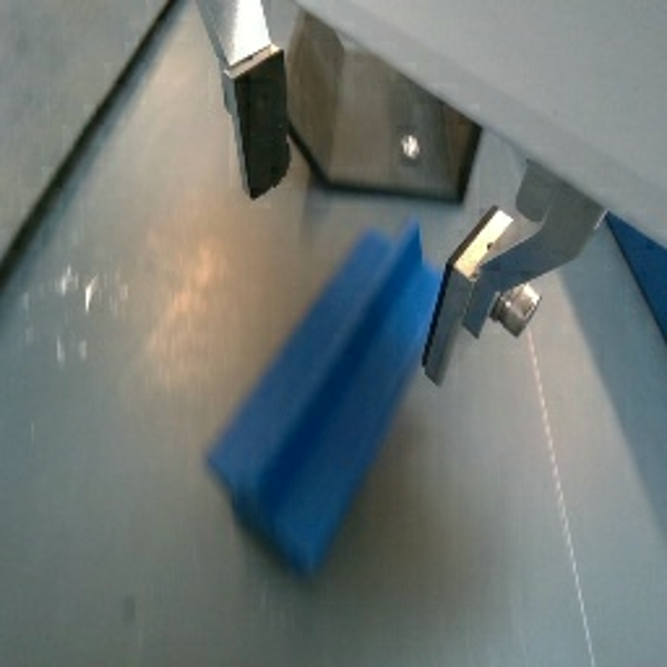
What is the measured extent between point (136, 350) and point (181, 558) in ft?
0.242

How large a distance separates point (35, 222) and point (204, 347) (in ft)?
0.389

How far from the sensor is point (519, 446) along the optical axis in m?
0.160

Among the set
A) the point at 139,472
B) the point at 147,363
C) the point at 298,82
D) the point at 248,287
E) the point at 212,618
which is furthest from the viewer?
the point at 298,82

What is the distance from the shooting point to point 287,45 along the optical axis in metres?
0.315

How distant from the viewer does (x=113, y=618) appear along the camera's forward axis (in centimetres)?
12.9

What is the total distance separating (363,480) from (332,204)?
121 millimetres

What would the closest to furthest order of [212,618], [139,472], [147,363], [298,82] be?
1. [212,618]
2. [139,472]
3. [147,363]
4. [298,82]

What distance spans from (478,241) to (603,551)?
0.323 feet

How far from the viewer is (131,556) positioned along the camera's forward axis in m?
0.138

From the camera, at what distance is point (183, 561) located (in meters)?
0.138

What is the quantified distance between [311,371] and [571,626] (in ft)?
0.346

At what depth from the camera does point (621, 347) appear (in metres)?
0.184

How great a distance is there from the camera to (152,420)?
16.2 centimetres

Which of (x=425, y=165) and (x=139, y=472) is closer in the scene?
(x=139, y=472)

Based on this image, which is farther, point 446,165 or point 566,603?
point 446,165

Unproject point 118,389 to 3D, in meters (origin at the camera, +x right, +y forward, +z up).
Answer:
(-0.086, 0.168, -0.018)

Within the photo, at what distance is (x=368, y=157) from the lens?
9.31 inches

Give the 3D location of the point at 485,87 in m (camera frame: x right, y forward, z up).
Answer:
(0.026, 0.066, 0.030)

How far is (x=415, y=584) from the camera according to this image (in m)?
0.136

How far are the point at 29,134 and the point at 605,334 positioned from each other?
300 mm

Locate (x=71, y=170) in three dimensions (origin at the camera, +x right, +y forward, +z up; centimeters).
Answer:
(-14.9, 23.7, 7.2)
